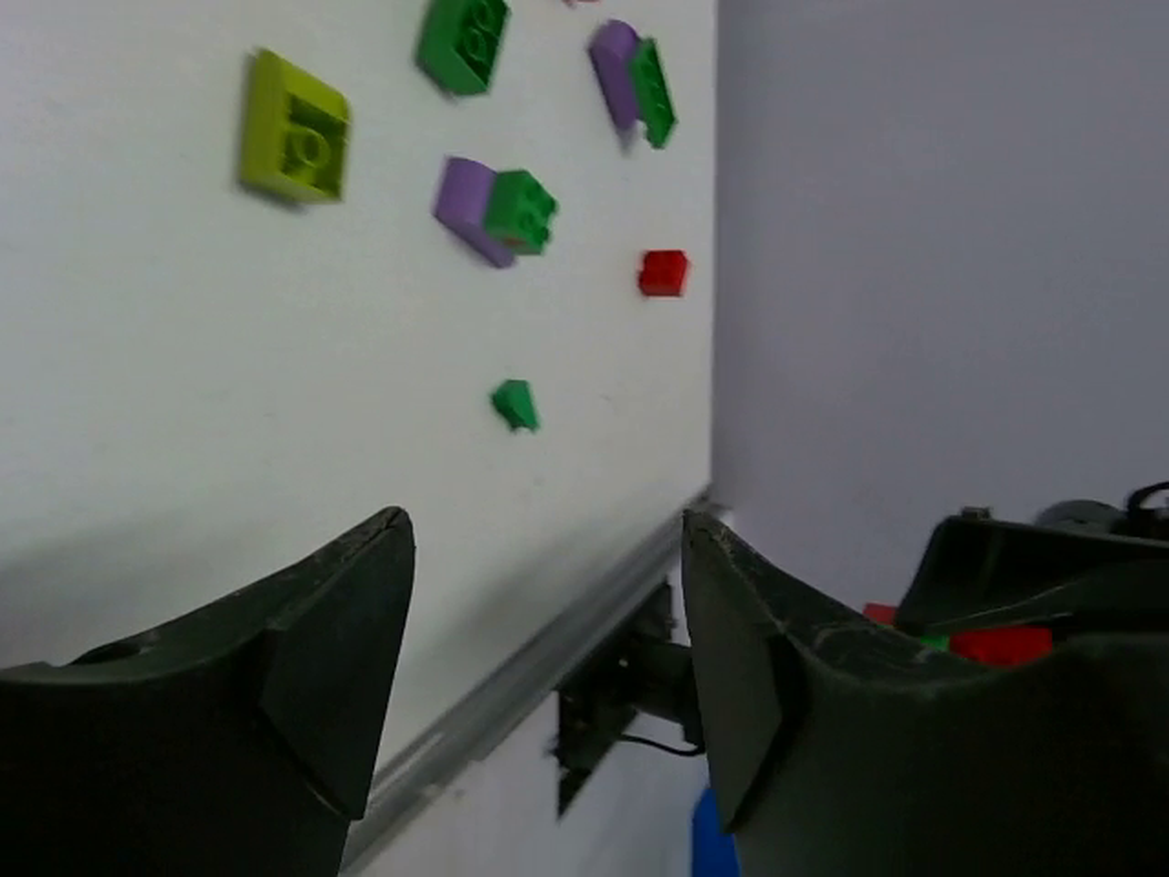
* **nearest pick (the red lego near (663, 265), the green brick near (461, 41)):** green brick
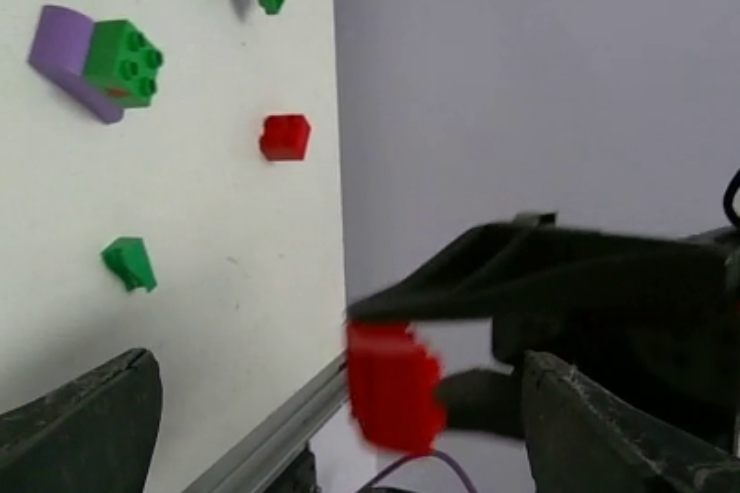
* **nearest pick (the green brick near (123, 63), the red lego brick near (286, 136)):** green brick
